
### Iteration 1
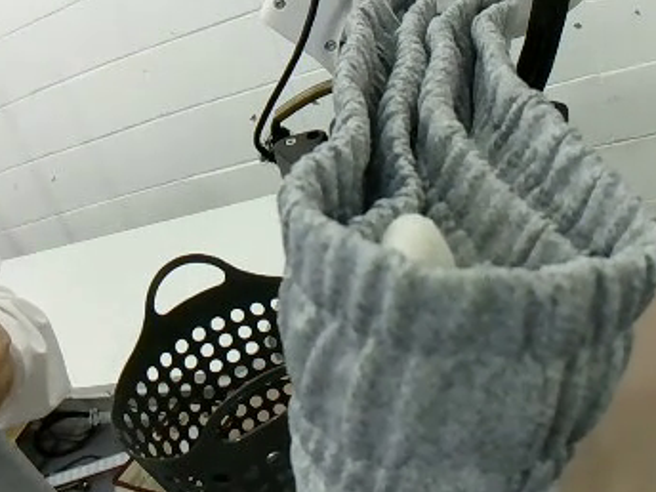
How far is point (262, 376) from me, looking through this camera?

0.70 m.

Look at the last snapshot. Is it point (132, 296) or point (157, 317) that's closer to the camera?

Point (157, 317).


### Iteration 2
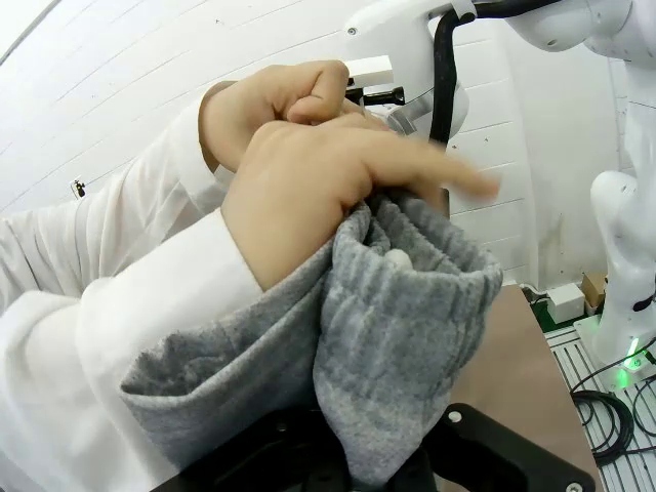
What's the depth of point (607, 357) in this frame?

0.61 m.

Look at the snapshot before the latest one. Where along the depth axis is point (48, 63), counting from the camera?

1.77 m.


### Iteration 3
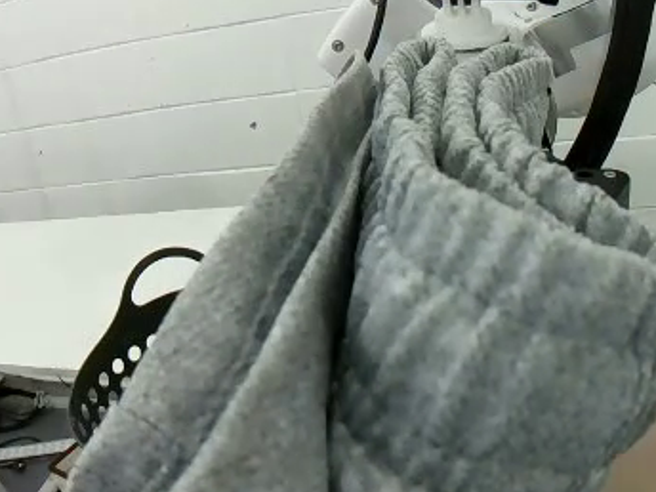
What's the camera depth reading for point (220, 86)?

1.71 m.

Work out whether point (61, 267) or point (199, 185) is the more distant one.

Point (199, 185).

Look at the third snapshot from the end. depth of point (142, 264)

1.35 m.

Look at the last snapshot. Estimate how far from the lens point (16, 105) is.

1.83 m.

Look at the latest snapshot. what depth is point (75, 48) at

1.73 m.

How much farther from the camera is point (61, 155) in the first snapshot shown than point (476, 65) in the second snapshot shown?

0.49 m.

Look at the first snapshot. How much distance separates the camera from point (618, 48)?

1.58 m.

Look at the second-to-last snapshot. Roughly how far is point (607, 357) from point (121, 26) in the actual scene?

2.32 m.

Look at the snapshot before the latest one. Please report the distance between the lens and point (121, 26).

1.45 m.

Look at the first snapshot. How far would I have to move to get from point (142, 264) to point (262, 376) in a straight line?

0.72 m.

